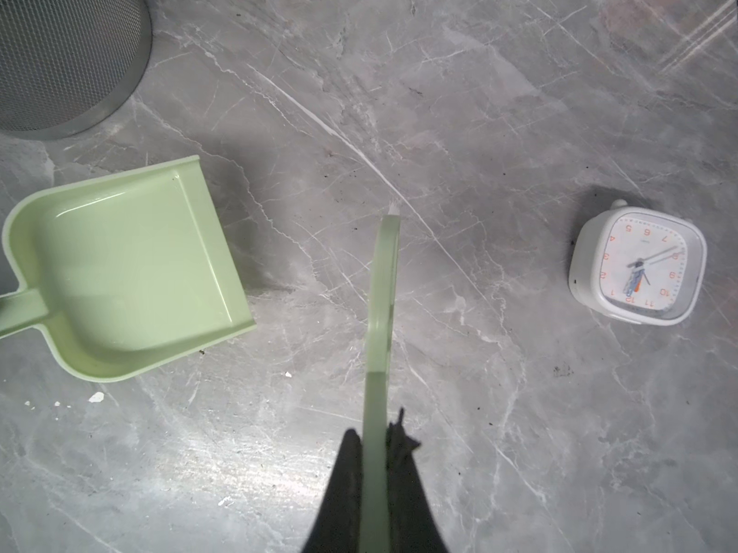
i need the depth for the white alarm clock @ (639, 263)
Tell me briefly. Maybe 28cm.
camera to the pale green dustpan @ (132, 273) distance pls
Tell me briefly. About 22cm from the camera.
Estimate the distance between the camera and the point at (375, 432). Tell me briefly. Maybe 9cm.
How much distance separates the camera from the point at (255, 391)? Tell me briefly. Somewhere near 29cm.
